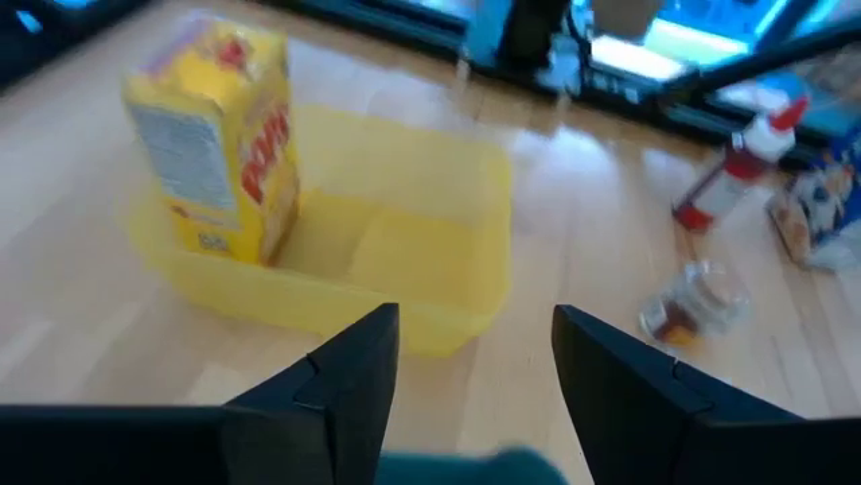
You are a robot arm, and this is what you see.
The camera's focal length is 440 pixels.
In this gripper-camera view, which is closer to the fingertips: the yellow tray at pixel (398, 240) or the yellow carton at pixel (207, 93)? The yellow carton
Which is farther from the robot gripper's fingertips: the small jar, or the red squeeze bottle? The red squeeze bottle
